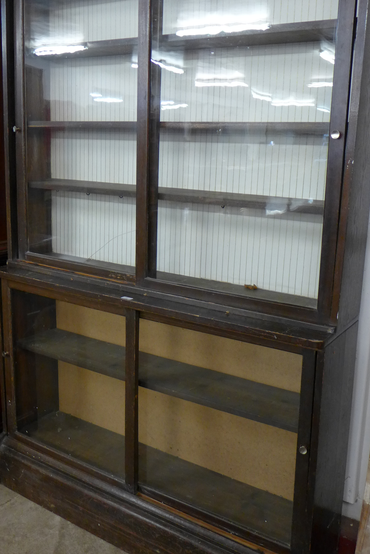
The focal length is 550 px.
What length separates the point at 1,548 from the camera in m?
1.95

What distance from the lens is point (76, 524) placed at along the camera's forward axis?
2.08 meters

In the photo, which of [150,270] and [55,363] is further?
[55,363]

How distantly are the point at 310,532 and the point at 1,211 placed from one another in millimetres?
1671

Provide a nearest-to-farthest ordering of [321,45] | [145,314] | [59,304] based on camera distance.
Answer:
[321,45] < [145,314] < [59,304]

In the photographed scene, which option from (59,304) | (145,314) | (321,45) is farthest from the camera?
(59,304)

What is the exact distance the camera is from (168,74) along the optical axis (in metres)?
1.73

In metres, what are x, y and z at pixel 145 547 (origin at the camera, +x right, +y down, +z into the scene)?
(-0.13, 0.92, 1.89)

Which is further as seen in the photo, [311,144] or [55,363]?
[55,363]

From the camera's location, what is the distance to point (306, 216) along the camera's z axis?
1.60 meters

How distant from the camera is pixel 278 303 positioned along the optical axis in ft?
5.13

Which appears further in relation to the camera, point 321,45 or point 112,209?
point 112,209

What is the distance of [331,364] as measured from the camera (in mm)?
1541

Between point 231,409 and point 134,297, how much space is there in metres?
0.47

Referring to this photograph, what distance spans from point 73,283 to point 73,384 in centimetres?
53

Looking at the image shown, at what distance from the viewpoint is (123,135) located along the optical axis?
78.8 inches

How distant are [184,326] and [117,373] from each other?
1.45ft

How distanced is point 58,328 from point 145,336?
0.50m

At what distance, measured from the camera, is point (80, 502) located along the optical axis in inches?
80.0

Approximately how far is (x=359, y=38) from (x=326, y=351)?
0.79m

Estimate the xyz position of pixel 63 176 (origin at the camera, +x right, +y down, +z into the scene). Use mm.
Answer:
(-484, -401, 2138)

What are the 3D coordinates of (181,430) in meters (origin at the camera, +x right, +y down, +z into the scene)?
(-0.01, 0.56, 2.01)

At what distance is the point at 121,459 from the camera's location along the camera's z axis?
2029 mm
